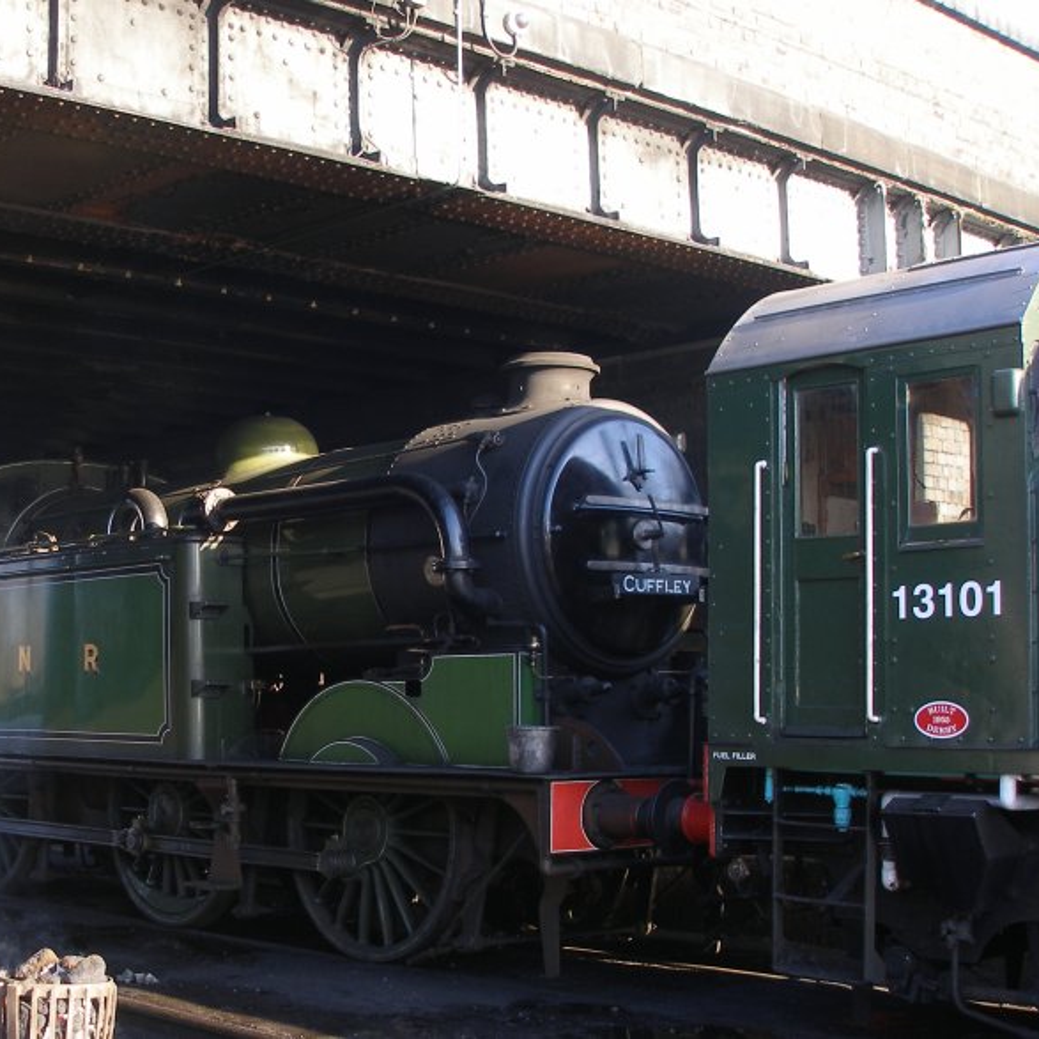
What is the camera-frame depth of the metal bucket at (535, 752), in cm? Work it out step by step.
Opposite edges: (532, 725), (532, 773)
Real size across the view ≈ 24.6 cm
Size in the image = 773 − 725 = 48 px
Focal length ≈ 1560 px
Depth = focal length × real size / size in the image = 1560 × 24.6 / 48 = 799.5 cm
